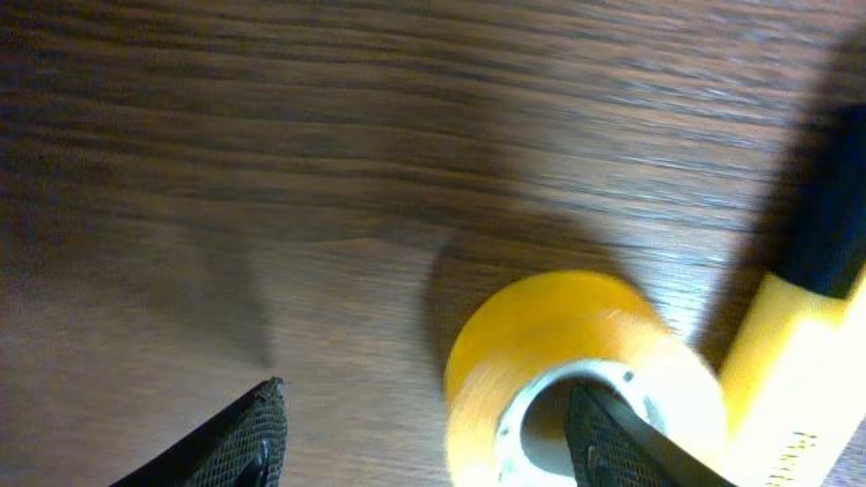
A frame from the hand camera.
On which side of the yellow highlighter at x=792, y=369, right or left as the camera sees it, should a brace go so it doesn't tip when the gripper pushes it sideways? -> right
To place a caption next to the yellow highlighter at x=792, y=369 inside the gap between the yellow highlighter at x=792, y=369 and the gripper, should it sit to the left or right of the yellow highlighter at x=792, y=369? -> left
With x increasing rightward, is the step dx from the black cap at x=822, y=259 to the image centre positive? -> no
